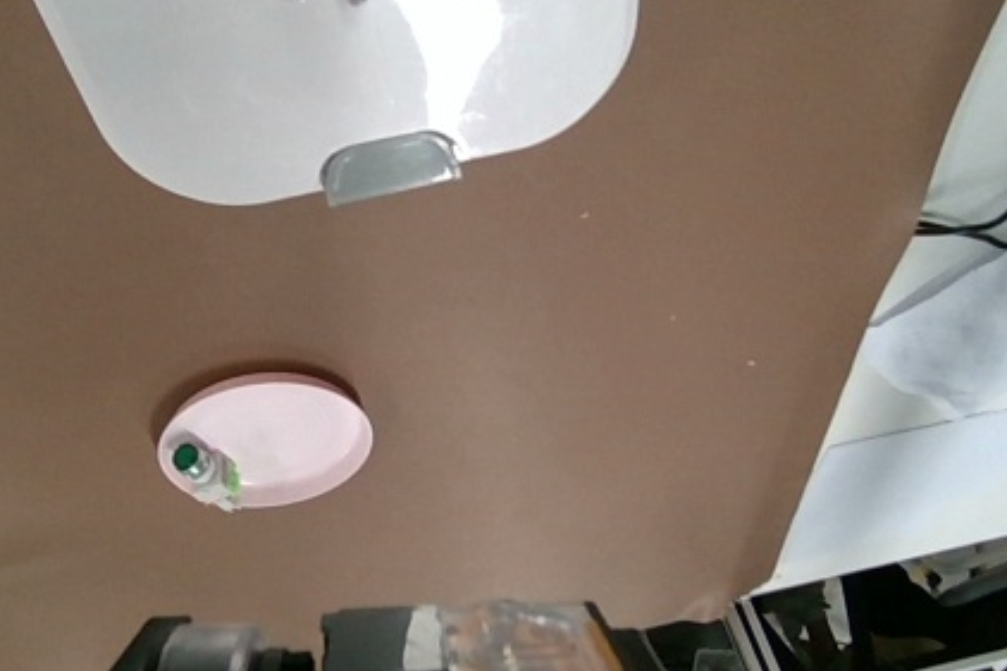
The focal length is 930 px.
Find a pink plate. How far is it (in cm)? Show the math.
Position in the image: (294, 435)
Opposite edges: (161, 440), (371, 440)
Size in the image = 371 − 161 = 210 px
Actual size ≈ 18.2 cm
Distance = focal length × actual size / size in the image = 930 × 18.2 / 210 = 80.6 cm
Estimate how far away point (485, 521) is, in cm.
102.6
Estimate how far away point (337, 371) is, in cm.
77.8
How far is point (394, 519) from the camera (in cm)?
98.1
